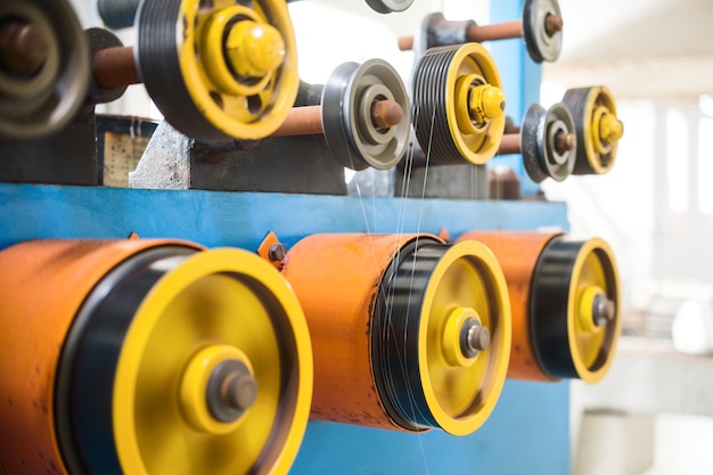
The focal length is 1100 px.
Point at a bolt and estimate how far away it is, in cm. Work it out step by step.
Position in the image: (254, 48)
Endpoints: (227, 39), (284, 59)
Span in pixels = √((284 − 227)² + (59 − 39)²) = 60 px
Actual span ≈ 7.4 cm
Depth = focal length × actual span ÷ span in pixels = 1100 × 7.4 ÷ 60 = 135.7 cm
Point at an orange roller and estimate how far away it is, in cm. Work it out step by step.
Position in the image: (403, 328)
Endpoints: (287, 253), (499, 392)
Span in pixels = √((499 − 287)² + (392 − 253)²) = 254 px
Actual span ≈ 37.6 cm
Depth = focal length × actual span ÷ span in pixels = 1100 × 37.6 ÷ 254 = 162.8 cm
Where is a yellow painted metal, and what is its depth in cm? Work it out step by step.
Position in the image: (439, 312)
Endpoints: (459, 433), (470, 242)
Span in pixels = √((470 − 459)² + (433 − 242)²) = 191 px
Actual span ≈ 30.0 cm
Depth = focal length × actual span ÷ span in pixels = 1100 × 30.0 ÷ 191 = 172.8 cm
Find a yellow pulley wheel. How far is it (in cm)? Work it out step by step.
Position in the image: (443, 335)
Endpoints: (439, 426), (445, 244)
Span in pixels = √((445 − 439)² + (426 − 244)²) = 182 px
Actual span ≈ 27.2 cm
Depth = focal length × actual span ÷ span in pixels = 1100 × 27.2 ÷ 182 = 164.4 cm
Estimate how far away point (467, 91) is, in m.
1.80
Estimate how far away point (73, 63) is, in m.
1.29
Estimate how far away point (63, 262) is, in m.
1.31
